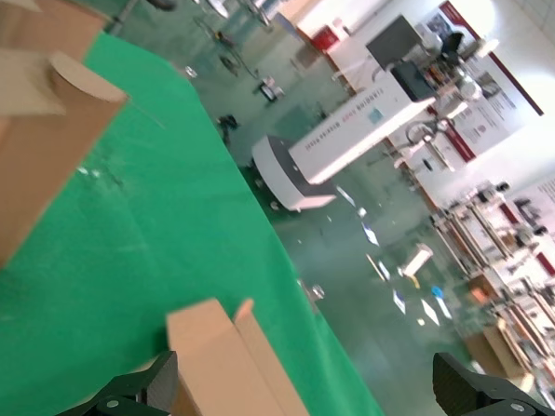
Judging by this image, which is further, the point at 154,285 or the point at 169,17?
the point at 169,17

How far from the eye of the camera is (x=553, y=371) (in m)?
4.855

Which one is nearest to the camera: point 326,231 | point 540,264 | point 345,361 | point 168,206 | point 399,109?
point 168,206

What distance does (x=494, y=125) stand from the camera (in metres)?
5.965

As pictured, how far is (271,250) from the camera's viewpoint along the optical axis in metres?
0.733

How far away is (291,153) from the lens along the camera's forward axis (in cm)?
252.3

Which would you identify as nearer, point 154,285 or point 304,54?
point 154,285

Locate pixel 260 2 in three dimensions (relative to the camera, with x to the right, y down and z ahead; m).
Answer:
(-0.255, -3.046, 5.360)

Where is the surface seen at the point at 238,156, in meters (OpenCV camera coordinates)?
(-0.271, -0.359, 2.563)

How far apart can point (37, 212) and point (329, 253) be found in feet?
8.457

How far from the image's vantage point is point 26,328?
343 mm

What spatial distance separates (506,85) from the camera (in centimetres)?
584.6

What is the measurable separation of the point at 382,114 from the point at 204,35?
2124 mm

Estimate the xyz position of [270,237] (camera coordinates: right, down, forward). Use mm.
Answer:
(-14, 62, 756)

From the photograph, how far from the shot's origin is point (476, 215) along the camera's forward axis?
19.421ft

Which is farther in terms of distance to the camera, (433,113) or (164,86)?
(433,113)

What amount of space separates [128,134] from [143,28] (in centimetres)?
247.5

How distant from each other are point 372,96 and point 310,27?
4.687m

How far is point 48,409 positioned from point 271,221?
2.095 meters

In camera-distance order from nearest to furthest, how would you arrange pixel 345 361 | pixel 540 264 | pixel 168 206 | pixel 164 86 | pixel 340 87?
pixel 168 206, pixel 345 361, pixel 164 86, pixel 540 264, pixel 340 87

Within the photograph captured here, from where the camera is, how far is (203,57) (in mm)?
3157

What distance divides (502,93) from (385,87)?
4.915m

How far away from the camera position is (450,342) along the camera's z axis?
3630mm
